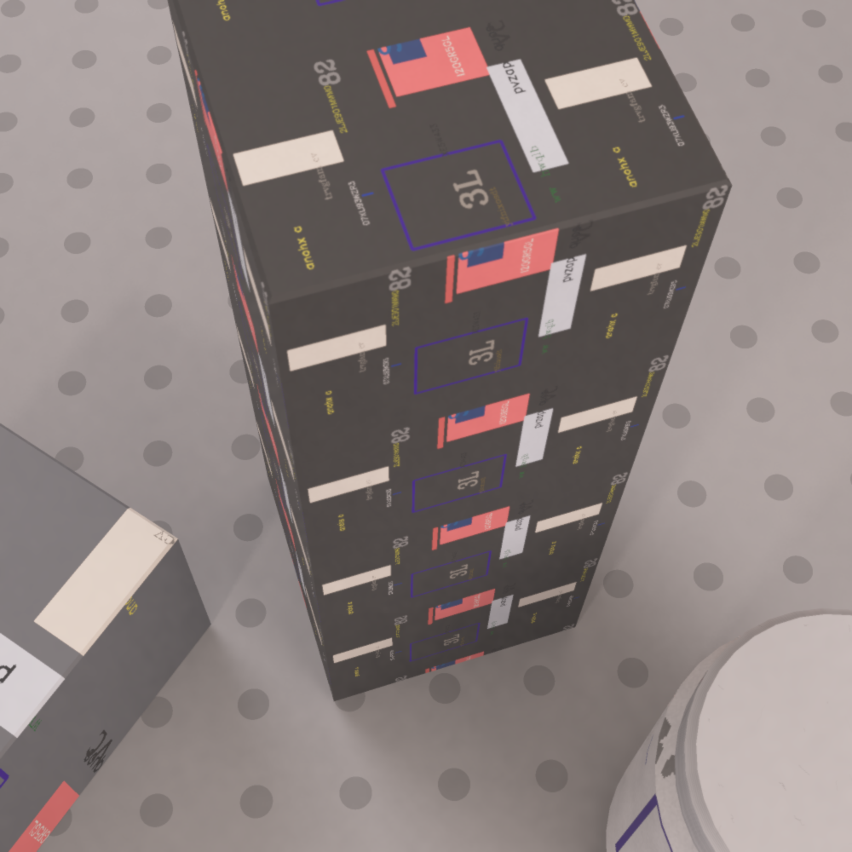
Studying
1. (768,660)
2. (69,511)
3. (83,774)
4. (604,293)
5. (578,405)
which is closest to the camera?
(604,293)

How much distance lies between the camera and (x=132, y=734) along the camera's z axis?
0.37 metres

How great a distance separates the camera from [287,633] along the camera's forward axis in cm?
38.5

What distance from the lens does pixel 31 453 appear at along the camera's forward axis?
1.106 ft

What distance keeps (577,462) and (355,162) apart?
9.9 centimetres

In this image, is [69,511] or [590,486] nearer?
[590,486]

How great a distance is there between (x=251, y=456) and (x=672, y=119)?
9.08 inches

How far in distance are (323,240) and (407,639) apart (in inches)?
6.80

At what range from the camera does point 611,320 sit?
9.00 inches

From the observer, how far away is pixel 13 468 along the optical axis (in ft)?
1.10

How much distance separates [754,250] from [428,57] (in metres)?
0.26

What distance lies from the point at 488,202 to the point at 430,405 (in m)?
0.05

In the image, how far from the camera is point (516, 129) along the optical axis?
0.21 meters

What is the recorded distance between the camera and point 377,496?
0.859 feet

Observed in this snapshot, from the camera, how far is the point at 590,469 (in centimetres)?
28.4

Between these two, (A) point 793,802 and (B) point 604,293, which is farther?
(A) point 793,802

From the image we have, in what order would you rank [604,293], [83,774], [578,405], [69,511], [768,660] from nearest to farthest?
[604,293] → [578,405] → [768,660] → [69,511] → [83,774]

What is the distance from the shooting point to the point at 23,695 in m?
0.31

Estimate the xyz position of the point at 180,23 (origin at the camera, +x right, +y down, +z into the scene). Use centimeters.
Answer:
(-4.0, -6.6, 21.6)

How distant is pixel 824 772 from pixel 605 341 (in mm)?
102

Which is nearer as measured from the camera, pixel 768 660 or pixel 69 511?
pixel 768 660

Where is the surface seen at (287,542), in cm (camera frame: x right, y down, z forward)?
(-4.1, 3.4, 39.2)

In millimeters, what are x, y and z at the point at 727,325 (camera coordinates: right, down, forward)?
(99, -33, 436)
